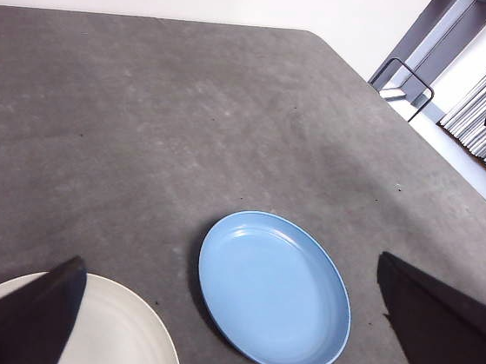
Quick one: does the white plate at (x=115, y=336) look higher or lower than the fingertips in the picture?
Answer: lower
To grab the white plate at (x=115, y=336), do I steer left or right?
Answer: left
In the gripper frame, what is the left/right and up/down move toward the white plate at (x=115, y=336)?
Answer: left 0.109m, down 0.198m
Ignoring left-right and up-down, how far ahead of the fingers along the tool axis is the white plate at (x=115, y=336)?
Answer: 0.181m
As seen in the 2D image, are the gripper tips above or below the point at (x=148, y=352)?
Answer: above
